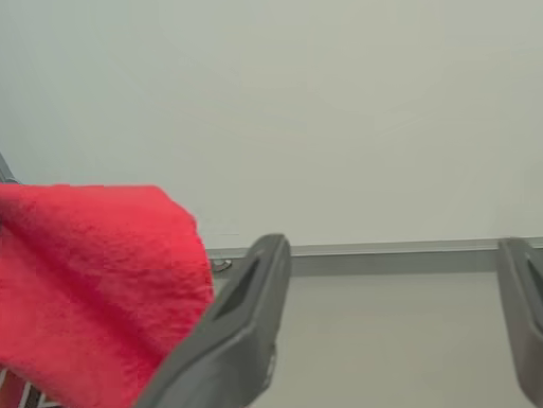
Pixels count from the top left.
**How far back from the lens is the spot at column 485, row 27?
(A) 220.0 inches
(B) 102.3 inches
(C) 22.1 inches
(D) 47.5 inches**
(C) 22.1 inches

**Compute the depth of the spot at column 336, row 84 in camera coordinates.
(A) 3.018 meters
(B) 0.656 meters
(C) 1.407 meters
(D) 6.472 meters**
(B) 0.656 meters

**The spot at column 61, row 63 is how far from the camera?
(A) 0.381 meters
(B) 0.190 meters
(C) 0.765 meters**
(C) 0.765 meters

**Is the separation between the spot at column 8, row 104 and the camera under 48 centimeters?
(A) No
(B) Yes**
(A) No

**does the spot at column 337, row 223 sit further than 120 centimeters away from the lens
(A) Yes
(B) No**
(B) No

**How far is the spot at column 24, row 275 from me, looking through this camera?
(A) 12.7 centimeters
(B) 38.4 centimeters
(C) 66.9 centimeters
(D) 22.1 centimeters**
(D) 22.1 centimeters

